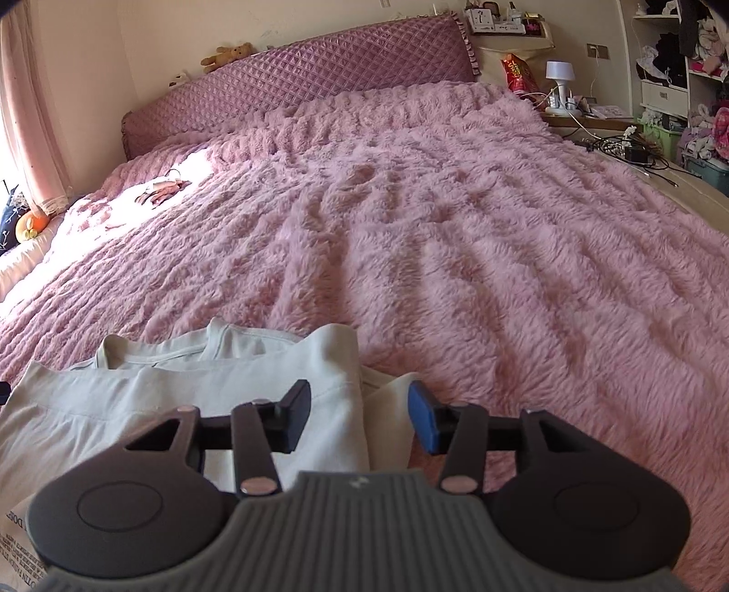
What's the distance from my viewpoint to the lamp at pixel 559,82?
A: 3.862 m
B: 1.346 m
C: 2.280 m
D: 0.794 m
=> D: 0.794 m
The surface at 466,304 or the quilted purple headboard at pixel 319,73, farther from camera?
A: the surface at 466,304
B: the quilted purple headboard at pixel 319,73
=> B: the quilted purple headboard at pixel 319,73
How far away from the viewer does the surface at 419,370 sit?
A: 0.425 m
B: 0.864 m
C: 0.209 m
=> C: 0.209 m
